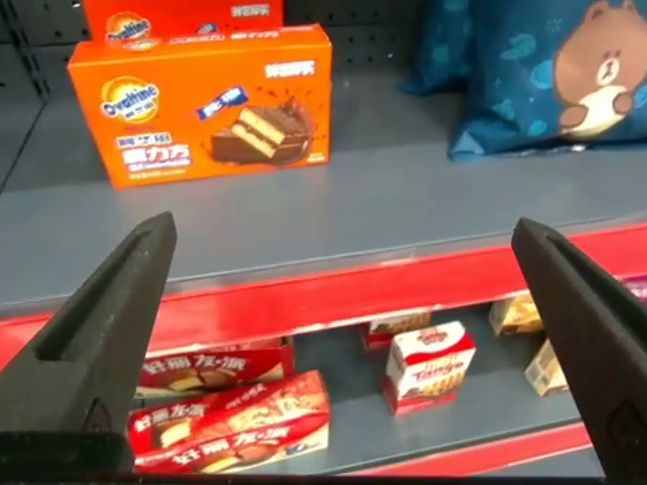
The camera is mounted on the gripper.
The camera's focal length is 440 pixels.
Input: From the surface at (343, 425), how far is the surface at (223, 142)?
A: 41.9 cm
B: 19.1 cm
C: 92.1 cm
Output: A
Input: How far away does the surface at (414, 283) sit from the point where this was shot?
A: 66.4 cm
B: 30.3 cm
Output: B
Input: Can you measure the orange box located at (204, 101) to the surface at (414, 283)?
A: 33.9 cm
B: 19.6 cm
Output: B
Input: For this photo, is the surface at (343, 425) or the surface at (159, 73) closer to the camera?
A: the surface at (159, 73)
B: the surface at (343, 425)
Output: A
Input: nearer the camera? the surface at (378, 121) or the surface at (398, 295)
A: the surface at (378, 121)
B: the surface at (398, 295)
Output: B
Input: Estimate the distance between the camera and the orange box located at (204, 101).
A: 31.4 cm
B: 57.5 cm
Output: A
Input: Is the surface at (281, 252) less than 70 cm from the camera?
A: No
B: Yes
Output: B
